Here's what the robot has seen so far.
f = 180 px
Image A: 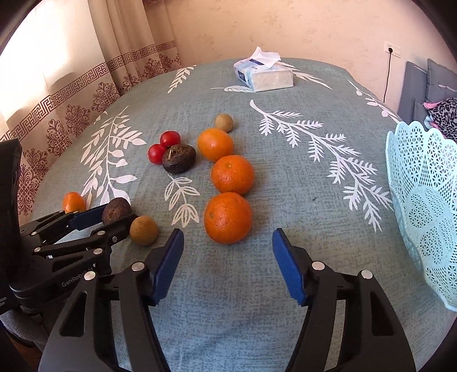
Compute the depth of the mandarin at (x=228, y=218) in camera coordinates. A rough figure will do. 12 cm
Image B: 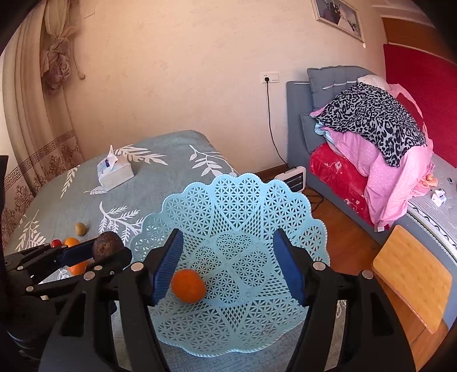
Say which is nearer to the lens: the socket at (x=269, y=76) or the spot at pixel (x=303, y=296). the spot at pixel (x=303, y=296)
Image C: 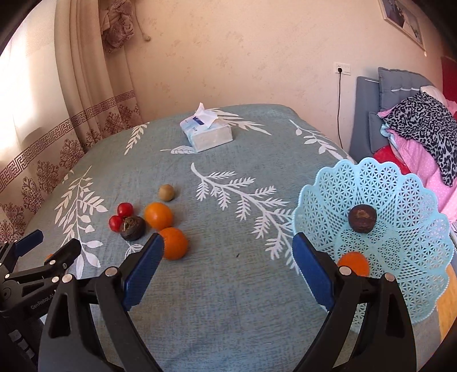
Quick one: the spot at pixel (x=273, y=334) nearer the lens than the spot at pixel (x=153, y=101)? yes
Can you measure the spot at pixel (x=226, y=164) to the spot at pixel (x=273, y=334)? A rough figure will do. 28 cm
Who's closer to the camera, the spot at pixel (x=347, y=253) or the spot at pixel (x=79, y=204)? the spot at pixel (x=347, y=253)
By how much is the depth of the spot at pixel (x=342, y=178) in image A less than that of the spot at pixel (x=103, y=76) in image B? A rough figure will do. 62 cm
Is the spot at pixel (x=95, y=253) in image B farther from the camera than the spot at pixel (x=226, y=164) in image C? no
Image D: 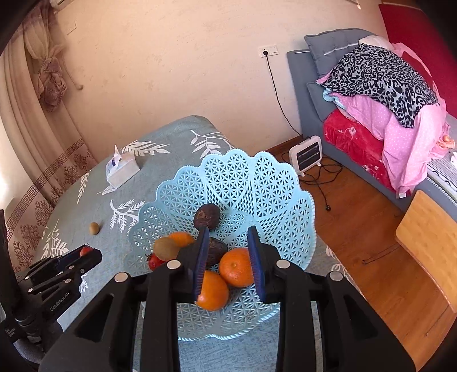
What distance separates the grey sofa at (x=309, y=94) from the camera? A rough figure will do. 115 cm
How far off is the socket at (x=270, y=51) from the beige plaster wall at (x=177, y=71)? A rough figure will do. 73 cm
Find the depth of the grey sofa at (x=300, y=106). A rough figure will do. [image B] 126 cm
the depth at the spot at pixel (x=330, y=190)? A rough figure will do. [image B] 119 cm
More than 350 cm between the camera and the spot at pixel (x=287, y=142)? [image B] no
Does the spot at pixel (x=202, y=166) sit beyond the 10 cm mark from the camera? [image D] yes
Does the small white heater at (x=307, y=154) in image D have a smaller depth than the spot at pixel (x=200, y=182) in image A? no
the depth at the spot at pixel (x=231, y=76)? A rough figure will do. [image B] 109 cm
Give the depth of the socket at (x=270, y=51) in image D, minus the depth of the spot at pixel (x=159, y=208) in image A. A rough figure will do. 86 cm
